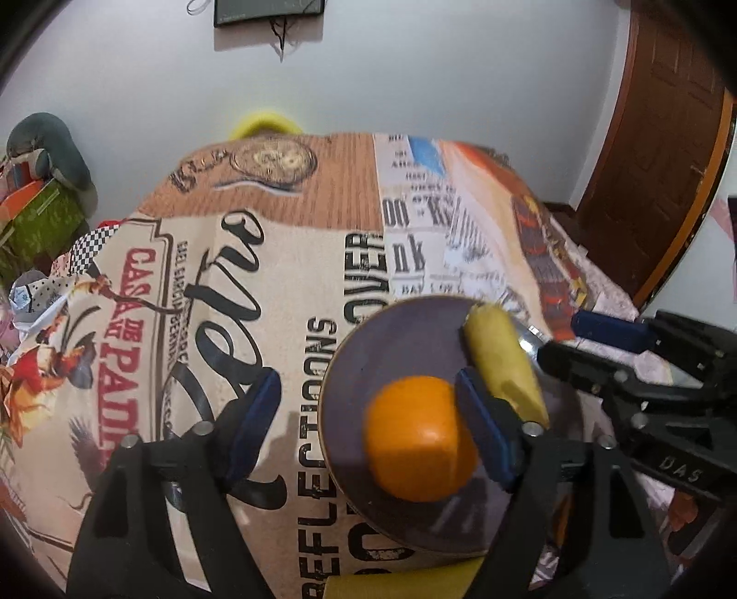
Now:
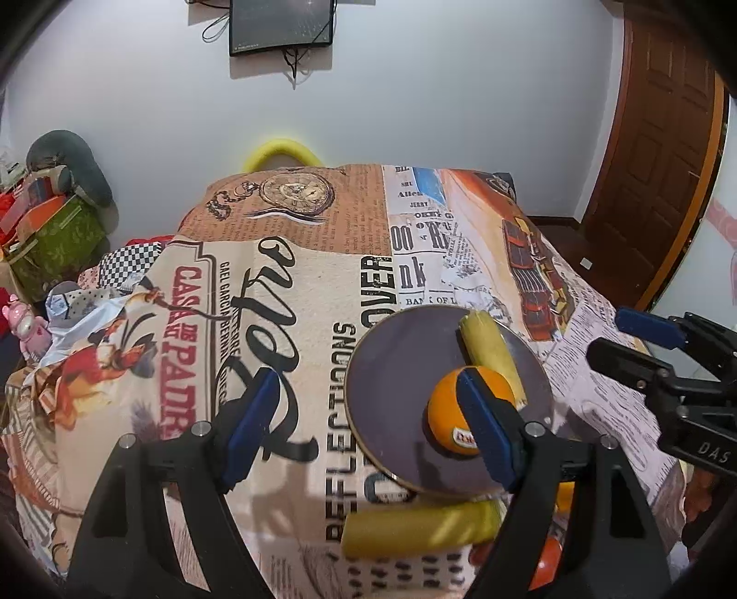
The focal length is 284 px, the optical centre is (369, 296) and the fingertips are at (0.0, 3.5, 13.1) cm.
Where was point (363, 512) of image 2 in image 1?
[348, 571]
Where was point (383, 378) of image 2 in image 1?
[373, 394]
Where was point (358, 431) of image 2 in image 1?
[336, 468]
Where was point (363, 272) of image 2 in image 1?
[348, 252]
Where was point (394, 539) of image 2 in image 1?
out of view
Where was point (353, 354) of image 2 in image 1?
[333, 361]
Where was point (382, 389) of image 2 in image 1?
[371, 410]
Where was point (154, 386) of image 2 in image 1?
[92, 400]
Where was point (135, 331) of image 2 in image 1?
[77, 330]
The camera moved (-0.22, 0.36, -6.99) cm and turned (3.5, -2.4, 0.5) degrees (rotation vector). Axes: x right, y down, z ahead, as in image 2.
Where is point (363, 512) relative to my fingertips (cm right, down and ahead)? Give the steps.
In image 1: (348, 571)
Lens distortion: too large to triangulate
Depth by eye ≈ 15.3 cm
Right of the camera ≈ -0.4 cm
Down from the camera ≈ 14.7 cm
Offset = (right, down, depth) - fingertips = (-0.4, 14.7, 15.3) - (0.0, 3.5, 13.1) = (-0.4, 11.2, 2.2) cm
If I closed now, would that point be between the fingertips? no
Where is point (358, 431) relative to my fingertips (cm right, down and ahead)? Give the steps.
In image 1: (336, 468)
Lens distortion: too large to triangulate
Depth by eye ≈ 19.5 cm
Right of the camera ≈ -0.8 cm
Down from the camera ≈ 10.0 cm
Offset = (right, down, depth) - fingertips = (-0.8, 10.0, 19.5) - (0.0, 3.5, 13.1) = (-0.8, 6.5, 6.4) cm
If I closed now, would that point be between the fingertips? no
